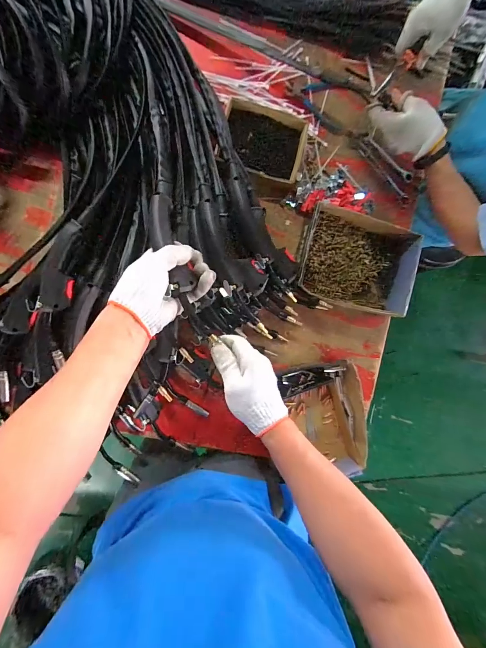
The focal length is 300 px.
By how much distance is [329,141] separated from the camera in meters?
0.68

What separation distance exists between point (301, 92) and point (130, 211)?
0.46m

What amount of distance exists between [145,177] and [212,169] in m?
0.14

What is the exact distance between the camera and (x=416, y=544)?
1.69 m

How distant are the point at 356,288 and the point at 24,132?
2.367ft

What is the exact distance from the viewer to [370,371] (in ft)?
2.34

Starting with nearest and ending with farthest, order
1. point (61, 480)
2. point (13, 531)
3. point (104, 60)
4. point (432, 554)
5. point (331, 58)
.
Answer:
point (13, 531) → point (61, 480) → point (104, 60) → point (331, 58) → point (432, 554)

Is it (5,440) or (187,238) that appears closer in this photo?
(5,440)

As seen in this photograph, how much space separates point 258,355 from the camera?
0.42 metres

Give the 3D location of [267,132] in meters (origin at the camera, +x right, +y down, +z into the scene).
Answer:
(0.054, -0.415, 0.653)

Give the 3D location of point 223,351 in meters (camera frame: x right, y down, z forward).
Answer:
(-0.026, 0.038, 0.409)

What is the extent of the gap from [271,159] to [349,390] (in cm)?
55.0

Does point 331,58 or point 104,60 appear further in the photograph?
point 331,58

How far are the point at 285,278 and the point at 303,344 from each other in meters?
0.17

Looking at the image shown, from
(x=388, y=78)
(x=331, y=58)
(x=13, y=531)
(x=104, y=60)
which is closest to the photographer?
(x=13, y=531)

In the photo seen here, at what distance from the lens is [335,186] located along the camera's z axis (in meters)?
0.67

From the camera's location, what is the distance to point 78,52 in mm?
521

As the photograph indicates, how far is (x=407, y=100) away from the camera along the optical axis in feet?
1.91

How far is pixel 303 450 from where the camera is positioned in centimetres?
38.6

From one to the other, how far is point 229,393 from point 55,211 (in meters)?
0.52

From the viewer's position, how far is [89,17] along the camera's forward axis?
0.51m

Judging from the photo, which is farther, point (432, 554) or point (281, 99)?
point (432, 554)

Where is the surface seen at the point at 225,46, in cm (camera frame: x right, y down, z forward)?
(-3.8, -58.7, 63.5)
